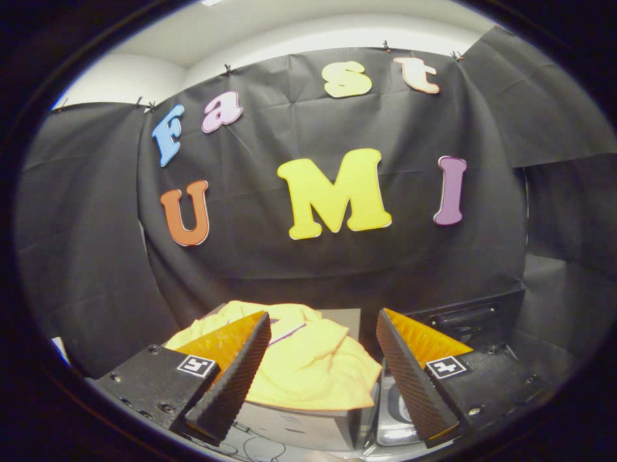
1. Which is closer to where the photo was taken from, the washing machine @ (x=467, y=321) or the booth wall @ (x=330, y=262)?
washing machine
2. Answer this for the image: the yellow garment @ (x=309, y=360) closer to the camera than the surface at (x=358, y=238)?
yes
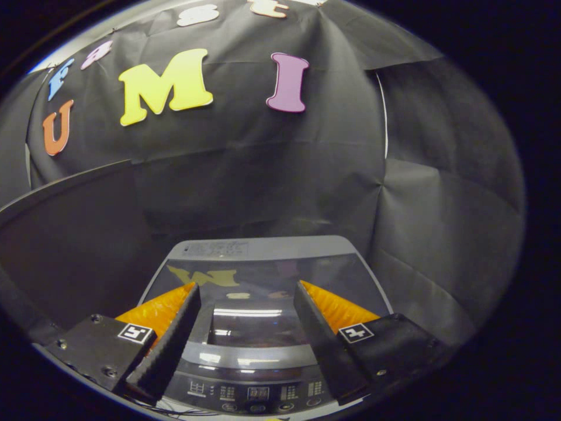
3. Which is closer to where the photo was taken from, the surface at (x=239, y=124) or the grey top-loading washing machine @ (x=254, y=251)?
grey top-loading washing machine @ (x=254, y=251)
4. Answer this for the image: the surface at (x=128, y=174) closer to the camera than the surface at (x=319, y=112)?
yes
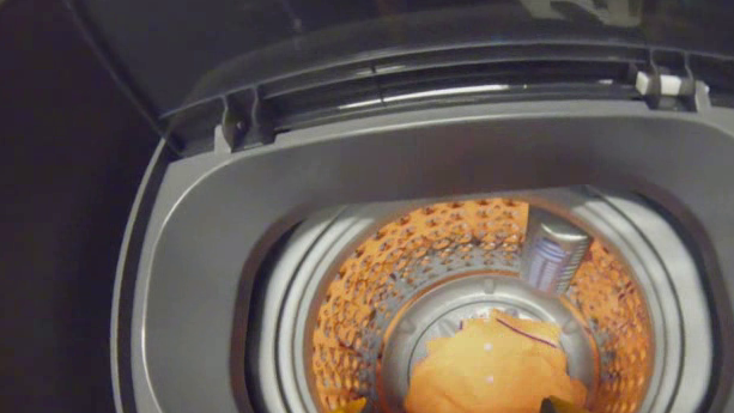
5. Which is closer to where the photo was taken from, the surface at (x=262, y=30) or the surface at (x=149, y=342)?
surface at (x=149, y=342)
